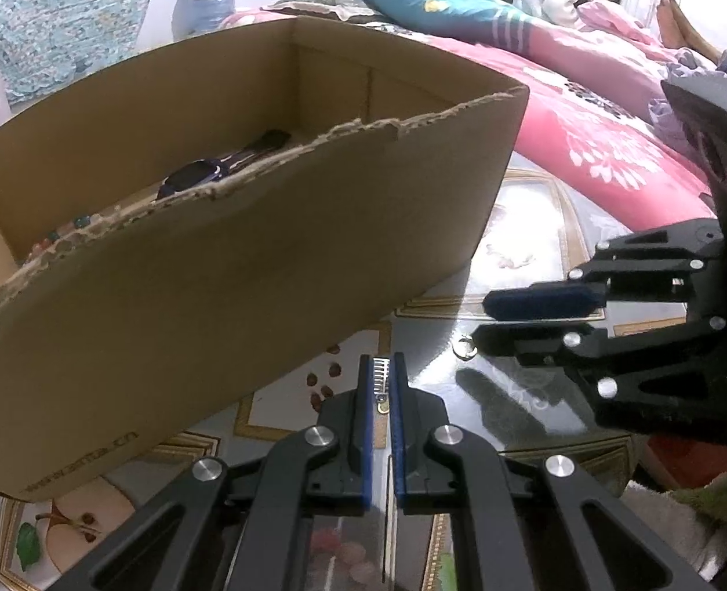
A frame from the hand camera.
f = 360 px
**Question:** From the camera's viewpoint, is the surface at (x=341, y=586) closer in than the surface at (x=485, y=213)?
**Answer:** Yep.

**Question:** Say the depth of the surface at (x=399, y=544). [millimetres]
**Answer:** 116 millimeters.

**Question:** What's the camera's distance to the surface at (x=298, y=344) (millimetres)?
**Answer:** 149 millimeters.

